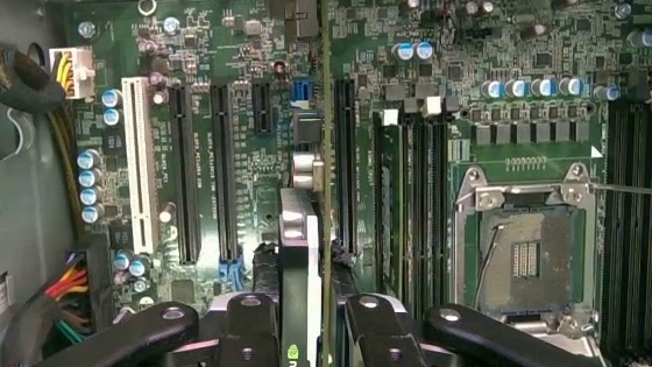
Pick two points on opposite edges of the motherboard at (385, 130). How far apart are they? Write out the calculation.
Physical size ≈ 27.6 cm
Edges: (75, 119), (608, 139)
Size in the image = sqrt((608 - 75)^2 + (139 - 119)^2) = 533 px
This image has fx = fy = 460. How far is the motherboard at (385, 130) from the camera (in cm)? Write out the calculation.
Depth = focal length * physical size / size in the image = 460 * 27.6 / 533 = 23.8 cm
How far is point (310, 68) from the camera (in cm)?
23.0
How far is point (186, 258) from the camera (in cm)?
23.6
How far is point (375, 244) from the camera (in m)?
0.24
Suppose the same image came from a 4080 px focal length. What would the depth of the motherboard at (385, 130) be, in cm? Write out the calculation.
Depth = focal length * physical size / size in the image = 4080 * 27.6 / 533 = 211.3 cm
